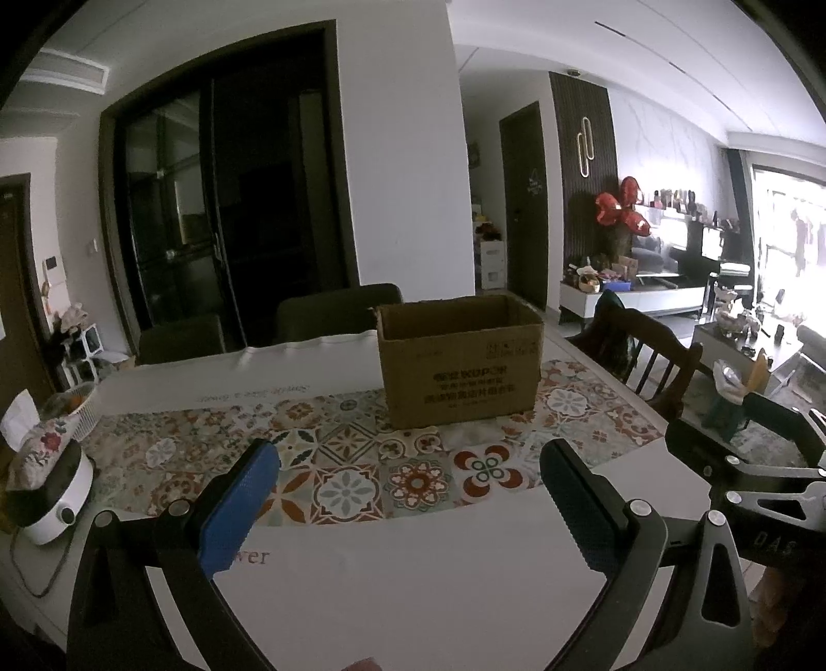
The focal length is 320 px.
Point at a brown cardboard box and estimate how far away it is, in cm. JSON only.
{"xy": [459, 361], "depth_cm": 41.8}
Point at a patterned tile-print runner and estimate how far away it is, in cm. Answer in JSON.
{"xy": [356, 470], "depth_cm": 39.8}
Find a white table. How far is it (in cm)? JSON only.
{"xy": [413, 583], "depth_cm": 24.6}
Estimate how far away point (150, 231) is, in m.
1.308
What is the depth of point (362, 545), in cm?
29.1
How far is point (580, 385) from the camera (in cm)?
51.9
